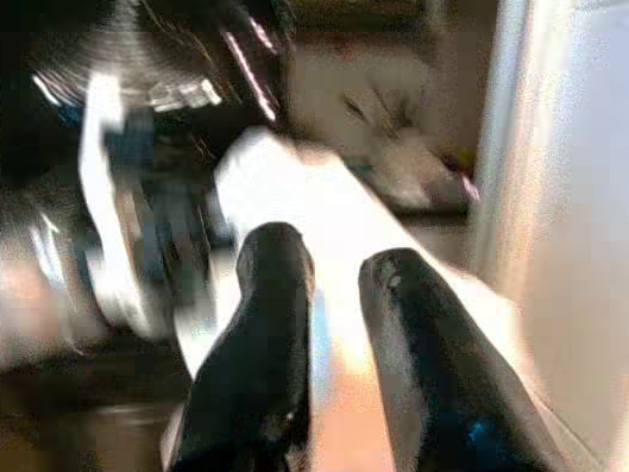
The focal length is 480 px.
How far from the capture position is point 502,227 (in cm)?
37.3

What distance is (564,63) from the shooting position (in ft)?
1.06

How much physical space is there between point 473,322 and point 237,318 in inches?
1.42

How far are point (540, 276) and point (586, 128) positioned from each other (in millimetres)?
102

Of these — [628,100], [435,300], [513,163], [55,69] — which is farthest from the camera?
[55,69]

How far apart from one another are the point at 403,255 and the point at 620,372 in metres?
0.25

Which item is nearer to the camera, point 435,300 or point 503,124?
point 435,300

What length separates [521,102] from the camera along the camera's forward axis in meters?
0.36

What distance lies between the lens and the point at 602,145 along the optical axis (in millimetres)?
288

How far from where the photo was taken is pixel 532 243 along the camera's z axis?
0.34m

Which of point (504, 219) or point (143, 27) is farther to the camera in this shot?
point (143, 27)

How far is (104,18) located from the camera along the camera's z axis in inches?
25.71

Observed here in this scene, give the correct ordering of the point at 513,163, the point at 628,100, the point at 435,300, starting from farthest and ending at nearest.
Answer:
the point at 513,163, the point at 628,100, the point at 435,300

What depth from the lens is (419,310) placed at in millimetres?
74

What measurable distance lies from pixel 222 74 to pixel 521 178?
0.49 metres

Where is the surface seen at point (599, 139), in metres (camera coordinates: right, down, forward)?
(0.170, -0.058, 0.291)

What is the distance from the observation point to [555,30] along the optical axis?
12.96 inches

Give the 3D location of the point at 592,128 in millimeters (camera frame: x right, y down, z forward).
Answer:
(169, -65, 296)

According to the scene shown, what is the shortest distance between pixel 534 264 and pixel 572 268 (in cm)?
3.6

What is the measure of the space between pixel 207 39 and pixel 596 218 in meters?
0.58

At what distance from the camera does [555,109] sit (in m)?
0.33

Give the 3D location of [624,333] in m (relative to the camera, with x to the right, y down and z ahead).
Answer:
(0.171, 0.054, 0.270)
